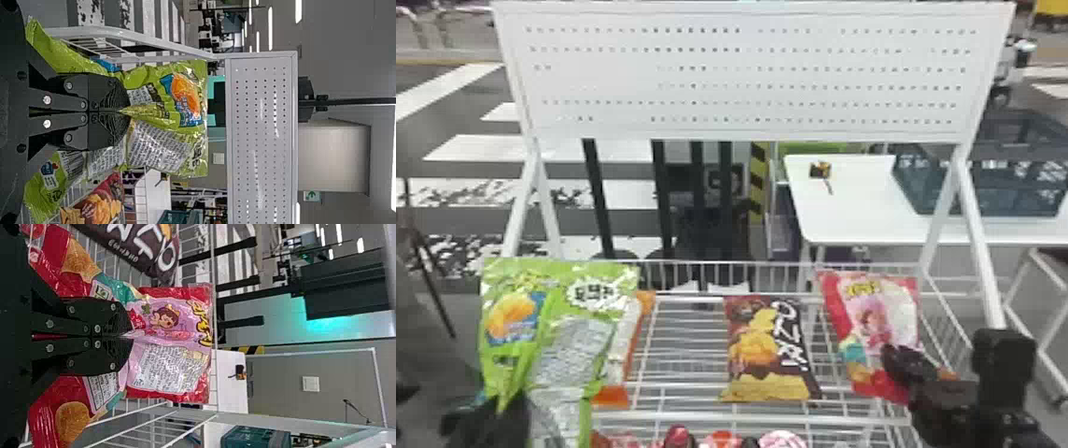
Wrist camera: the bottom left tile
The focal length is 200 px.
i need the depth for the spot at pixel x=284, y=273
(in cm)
It's roughly 796.5cm from the lens.
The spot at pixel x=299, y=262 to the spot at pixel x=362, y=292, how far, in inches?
300.2in
